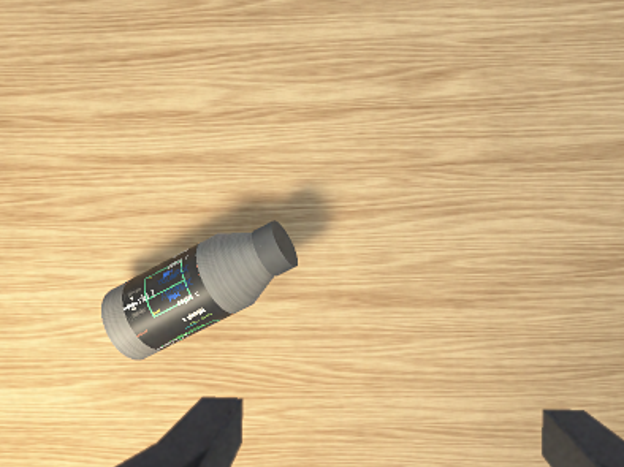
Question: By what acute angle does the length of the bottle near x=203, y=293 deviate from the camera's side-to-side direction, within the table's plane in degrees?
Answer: about 29°

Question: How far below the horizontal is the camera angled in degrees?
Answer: about 72°

